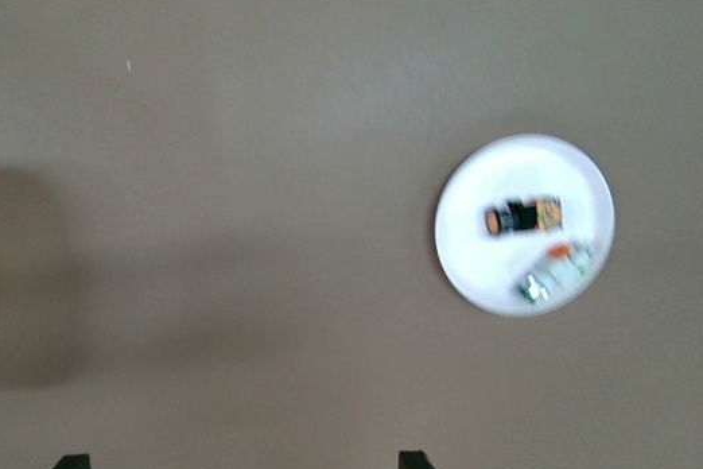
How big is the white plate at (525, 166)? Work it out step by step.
Actual span ≈ 18.8 cm
Opposite edges: (524, 135), (524, 314)
Span in pixels = 314 − 135 = 179 px
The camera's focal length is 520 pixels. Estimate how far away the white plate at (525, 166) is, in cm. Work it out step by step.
Distance from the camera = focal length × actual span / span in pixels = 520 × 18.8 / 179 = 54.6 cm
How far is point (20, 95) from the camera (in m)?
0.545
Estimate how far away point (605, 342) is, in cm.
58.1
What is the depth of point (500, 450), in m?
0.611
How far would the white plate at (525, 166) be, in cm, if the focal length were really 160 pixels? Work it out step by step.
Distance from the camera = focal length × actual span / span in pixels = 160 × 18.8 / 179 = 16.8 cm
